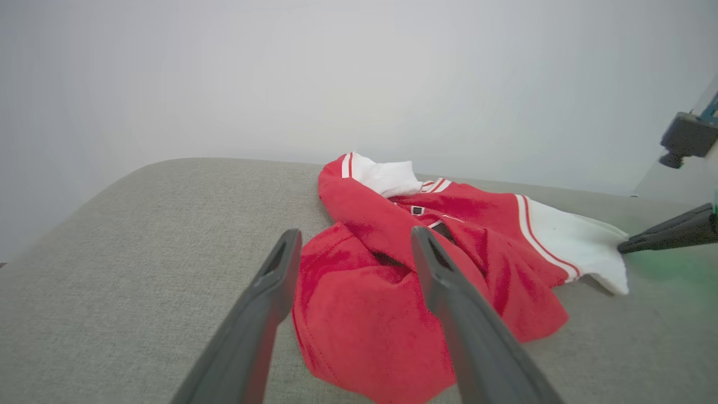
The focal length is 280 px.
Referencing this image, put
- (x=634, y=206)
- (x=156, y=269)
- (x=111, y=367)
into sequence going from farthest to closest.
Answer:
(x=634, y=206)
(x=156, y=269)
(x=111, y=367)

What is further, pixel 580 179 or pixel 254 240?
pixel 580 179

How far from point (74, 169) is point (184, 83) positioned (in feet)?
1.236

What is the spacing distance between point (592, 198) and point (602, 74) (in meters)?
0.270

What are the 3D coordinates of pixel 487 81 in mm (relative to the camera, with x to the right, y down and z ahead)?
(238, -208, 497)

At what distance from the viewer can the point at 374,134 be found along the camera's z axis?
561 mm

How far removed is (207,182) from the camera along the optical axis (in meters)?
0.366

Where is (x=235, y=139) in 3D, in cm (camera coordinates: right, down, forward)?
(-25.4, -11.7, 58.1)

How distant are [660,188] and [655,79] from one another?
352mm

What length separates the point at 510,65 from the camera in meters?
0.482

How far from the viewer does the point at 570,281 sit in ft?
0.805

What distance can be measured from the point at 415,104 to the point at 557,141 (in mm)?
305

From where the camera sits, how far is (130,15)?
17.88 inches

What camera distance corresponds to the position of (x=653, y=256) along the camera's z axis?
0.284 m

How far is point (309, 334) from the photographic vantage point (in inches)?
6.85

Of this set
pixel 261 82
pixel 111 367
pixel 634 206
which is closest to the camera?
pixel 111 367

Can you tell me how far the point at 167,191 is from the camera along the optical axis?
34.8 cm

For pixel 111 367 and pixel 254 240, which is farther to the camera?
pixel 254 240

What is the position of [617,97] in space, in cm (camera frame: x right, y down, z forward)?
(49.5, -18.6, 50.2)

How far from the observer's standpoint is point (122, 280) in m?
0.232

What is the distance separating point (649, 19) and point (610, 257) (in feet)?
1.522

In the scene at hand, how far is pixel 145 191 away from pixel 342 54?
0.371m

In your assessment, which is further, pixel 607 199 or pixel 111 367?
pixel 607 199
